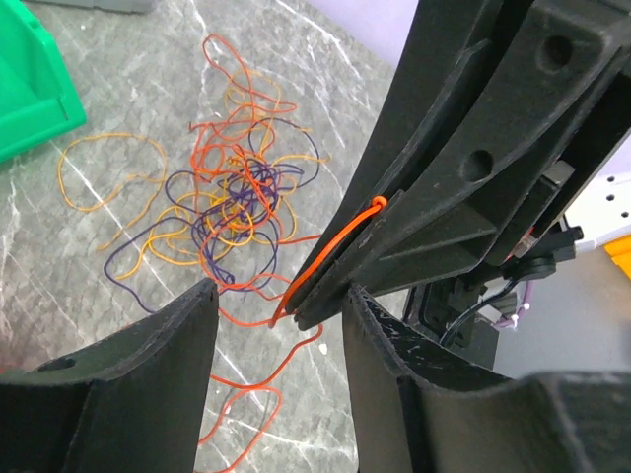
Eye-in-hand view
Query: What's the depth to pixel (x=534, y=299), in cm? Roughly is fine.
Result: Close to 58 cm.
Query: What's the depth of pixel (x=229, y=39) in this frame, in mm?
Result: Somewhere near 495 mm.
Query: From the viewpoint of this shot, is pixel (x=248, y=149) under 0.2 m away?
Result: no
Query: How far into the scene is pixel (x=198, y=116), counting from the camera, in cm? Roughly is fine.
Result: Somewhere near 44 cm.
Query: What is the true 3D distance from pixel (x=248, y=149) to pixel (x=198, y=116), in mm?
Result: Close to 61 mm.
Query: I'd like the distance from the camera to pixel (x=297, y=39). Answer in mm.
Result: Somewhere near 551 mm.
